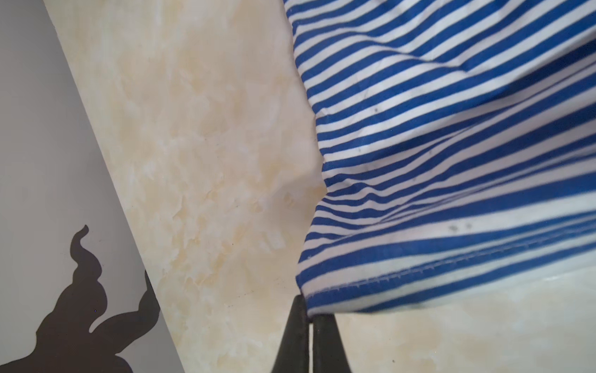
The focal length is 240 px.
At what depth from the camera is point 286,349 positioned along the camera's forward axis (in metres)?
0.07

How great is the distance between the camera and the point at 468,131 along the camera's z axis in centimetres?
10.6

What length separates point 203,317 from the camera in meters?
0.23

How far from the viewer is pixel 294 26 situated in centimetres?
14.3

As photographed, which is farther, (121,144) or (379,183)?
(121,144)

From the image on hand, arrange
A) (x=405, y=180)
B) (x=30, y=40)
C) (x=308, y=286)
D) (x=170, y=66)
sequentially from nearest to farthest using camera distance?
(x=308, y=286)
(x=405, y=180)
(x=170, y=66)
(x=30, y=40)

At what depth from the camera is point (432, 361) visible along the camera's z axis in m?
0.14

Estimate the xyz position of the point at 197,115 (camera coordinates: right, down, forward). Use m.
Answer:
(-0.083, -0.055, 0.197)

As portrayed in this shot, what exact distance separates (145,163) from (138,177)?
19 mm

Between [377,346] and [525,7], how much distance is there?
17.9 centimetres

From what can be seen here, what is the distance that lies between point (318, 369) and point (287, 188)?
11.2 cm

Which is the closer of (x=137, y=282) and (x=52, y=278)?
(x=52, y=278)

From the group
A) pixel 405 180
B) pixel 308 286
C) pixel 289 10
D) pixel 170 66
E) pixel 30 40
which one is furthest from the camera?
pixel 30 40

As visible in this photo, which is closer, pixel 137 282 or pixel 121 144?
pixel 121 144

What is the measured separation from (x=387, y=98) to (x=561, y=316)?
123mm

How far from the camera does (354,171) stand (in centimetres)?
13.7

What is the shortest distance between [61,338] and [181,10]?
0.31 metres

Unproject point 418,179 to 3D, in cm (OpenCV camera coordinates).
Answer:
(6.1, -0.4, 11.7)

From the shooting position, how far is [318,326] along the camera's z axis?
0.248 ft

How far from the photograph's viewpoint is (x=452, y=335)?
12.8 centimetres

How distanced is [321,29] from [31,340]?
350 millimetres

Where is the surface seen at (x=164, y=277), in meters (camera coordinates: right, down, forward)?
(-0.135, 0.085, 0.250)

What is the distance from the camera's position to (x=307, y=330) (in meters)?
0.07
